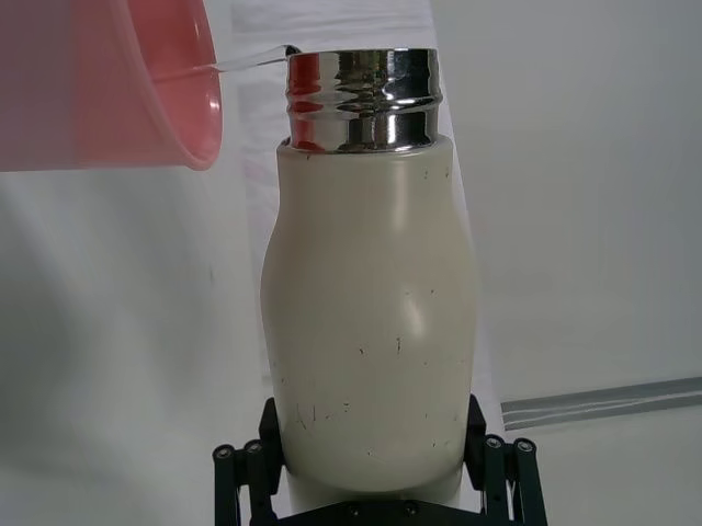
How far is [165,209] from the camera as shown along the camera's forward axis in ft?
0.981

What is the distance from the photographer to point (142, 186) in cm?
26.6

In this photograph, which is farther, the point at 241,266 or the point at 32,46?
the point at 241,266

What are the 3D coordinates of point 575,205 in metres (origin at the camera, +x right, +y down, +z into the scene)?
(0.417, -0.122, 0.810)

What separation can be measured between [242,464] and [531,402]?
2.511 feet

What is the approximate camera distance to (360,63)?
0.329 feet

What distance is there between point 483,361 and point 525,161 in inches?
16.46

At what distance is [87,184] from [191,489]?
0.202 metres

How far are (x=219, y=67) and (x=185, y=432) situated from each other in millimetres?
381

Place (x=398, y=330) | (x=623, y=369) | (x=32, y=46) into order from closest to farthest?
(x=32, y=46) < (x=398, y=330) < (x=623, y=369)

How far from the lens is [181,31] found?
13.5cm

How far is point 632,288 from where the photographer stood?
807mm

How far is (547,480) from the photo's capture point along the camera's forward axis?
30.33 inches

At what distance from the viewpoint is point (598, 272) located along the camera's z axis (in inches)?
31.91

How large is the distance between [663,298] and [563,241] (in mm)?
214

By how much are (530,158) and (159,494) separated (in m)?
0.789

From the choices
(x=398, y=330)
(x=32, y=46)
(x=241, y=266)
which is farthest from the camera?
(x=241, y=266)

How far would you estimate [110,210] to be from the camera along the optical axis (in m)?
0.225

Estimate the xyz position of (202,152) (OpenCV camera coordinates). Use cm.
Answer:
(-4.4, -3.4, 12.6)

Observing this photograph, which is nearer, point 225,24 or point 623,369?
point 225,24

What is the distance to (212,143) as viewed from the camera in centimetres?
13.2

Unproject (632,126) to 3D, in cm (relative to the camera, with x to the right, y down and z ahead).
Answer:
(51.7, -26.7, 79.6)

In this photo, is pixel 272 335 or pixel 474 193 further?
pixel 474 193
